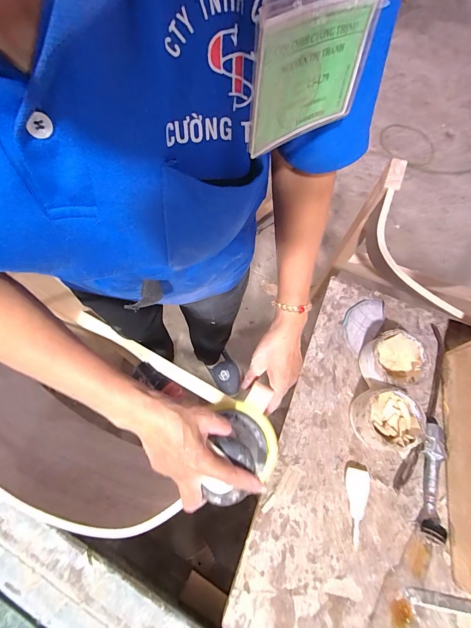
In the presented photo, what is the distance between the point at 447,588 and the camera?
0.399 meters

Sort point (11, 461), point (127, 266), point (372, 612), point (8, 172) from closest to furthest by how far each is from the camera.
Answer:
point (8, 172), point (127, 266), point (372, 612), point (11, 461)

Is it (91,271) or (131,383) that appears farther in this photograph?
(131,383)

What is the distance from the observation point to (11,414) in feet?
1.581

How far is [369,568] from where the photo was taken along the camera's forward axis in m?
0.406

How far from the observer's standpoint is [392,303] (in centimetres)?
54.9

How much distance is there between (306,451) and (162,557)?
31.4 centimetres

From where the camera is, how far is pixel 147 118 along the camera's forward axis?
153 millimetres

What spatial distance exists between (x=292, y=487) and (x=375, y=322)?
0.983ft

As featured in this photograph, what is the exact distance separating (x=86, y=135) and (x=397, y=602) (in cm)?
58.5

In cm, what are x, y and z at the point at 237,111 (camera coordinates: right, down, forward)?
(0.1, -10.7, 16.3)

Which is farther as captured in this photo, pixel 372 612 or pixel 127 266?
pixel 372 612

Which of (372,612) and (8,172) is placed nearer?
(8,172)

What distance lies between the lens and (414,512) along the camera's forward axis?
0.434 meters

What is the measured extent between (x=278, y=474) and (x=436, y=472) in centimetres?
22.6

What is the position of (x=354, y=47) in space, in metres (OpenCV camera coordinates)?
(0.070, -0.157, 0.181)

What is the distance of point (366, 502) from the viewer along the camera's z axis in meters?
0.432

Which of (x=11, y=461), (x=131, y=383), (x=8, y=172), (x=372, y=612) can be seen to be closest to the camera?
(x=8, y=172)

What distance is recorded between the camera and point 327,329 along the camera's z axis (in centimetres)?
53.1

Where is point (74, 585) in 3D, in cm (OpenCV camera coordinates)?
(-19.1, 32.3, 36.7)

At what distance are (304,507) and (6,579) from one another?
0.375 m

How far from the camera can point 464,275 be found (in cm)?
130.2

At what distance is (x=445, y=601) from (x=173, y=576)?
0.390m
